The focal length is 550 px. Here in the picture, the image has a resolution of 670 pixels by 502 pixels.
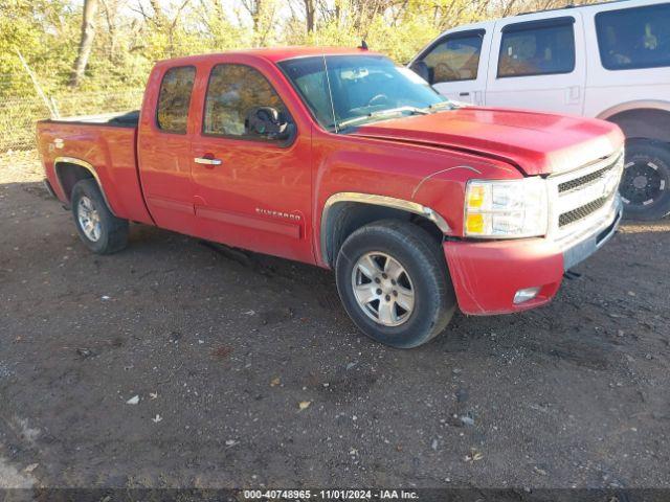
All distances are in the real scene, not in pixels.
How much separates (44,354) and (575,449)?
133 inches

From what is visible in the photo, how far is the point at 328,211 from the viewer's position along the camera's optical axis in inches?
140

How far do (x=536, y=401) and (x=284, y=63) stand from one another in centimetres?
277

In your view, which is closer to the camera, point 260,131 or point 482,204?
point 482,204

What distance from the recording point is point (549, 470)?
249 cm

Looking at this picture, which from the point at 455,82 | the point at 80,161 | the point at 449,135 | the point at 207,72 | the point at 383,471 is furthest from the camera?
the point at 455,82

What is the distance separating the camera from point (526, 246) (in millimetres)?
2938

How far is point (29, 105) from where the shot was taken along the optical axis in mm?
11727

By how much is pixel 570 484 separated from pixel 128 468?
206 centimetres

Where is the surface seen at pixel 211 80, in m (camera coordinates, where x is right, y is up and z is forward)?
(-0.94, 1.31, 4.20)

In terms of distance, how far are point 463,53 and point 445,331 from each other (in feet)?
13.5

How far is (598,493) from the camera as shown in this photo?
236 cm

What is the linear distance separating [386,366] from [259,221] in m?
1.44

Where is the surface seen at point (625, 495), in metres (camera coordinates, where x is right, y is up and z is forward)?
(1.24, -1.04, 2.34)

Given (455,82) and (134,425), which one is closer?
(134,425)

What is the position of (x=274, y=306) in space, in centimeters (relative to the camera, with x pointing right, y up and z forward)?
(-47, -44, 426)

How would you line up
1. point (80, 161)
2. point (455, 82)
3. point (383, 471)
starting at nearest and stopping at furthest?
point (383, 471) < point (80, 161) < point (455, 82)

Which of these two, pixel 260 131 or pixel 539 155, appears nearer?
pixel 539 155

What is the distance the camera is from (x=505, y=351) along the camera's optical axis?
344 cm

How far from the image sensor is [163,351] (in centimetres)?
371

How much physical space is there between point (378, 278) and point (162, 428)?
154 centimetres

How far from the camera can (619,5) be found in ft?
17.7

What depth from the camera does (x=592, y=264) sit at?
15.3ft
